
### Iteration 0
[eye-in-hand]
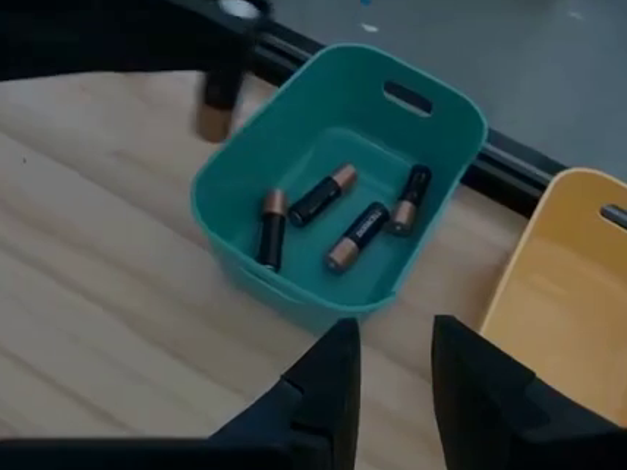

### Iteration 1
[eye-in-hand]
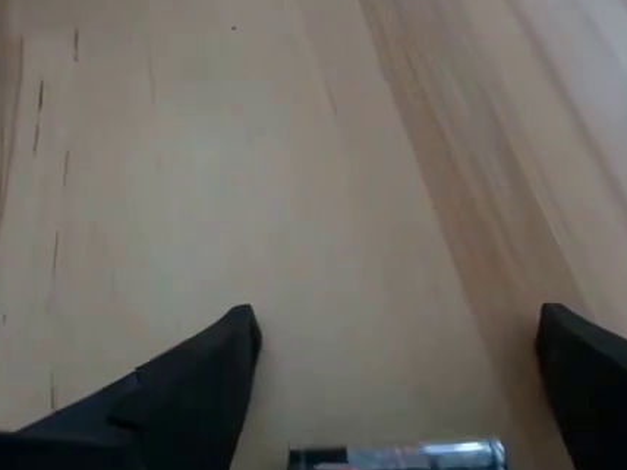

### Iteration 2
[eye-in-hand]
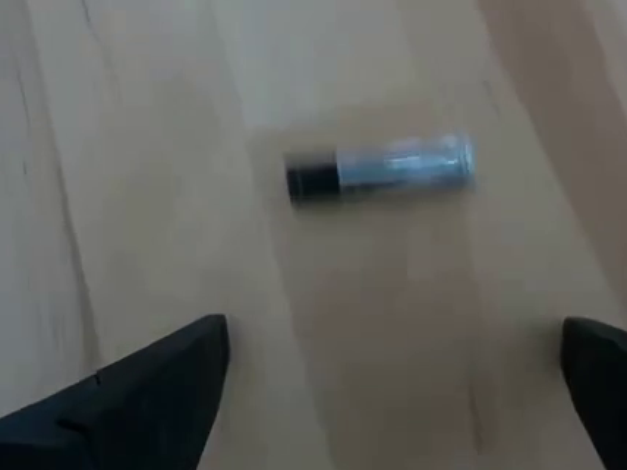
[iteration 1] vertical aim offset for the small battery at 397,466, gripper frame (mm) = 6 down
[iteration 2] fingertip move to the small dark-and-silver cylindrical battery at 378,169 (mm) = 1 left, 34 up and 19 forward
